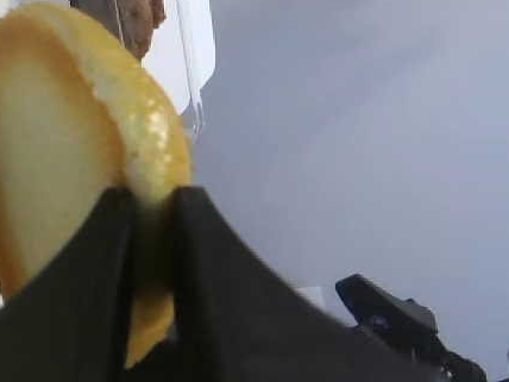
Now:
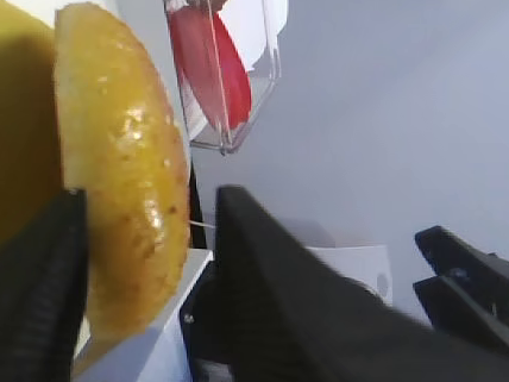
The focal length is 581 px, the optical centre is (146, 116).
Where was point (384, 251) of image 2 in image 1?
[319, 291]
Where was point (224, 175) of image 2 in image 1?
hidden
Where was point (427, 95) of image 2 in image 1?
[353, 139]
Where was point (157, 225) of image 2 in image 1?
hidden
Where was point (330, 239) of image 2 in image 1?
hidden
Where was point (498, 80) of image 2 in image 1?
[418, 124]
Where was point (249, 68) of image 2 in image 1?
hidden
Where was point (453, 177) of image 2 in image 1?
[381, 218]
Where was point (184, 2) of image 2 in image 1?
hidden
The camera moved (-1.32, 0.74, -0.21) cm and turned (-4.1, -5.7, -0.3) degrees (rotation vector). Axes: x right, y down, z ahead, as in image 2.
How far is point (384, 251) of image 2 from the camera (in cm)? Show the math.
Match in image 1: (319, 291)
Lens distortion: small
Without the rotation = (319, 291) rotated by (4.1, 5.7, 0.3) degrees = (379, 253)
Shift in x = 379 − 384 = -5 px, too small to triangulate
Depth ≈ 188.2 cm
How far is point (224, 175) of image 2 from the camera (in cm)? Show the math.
Match in image 1: hidden, so can't triangulate
Depth ≈ 202.7 cm
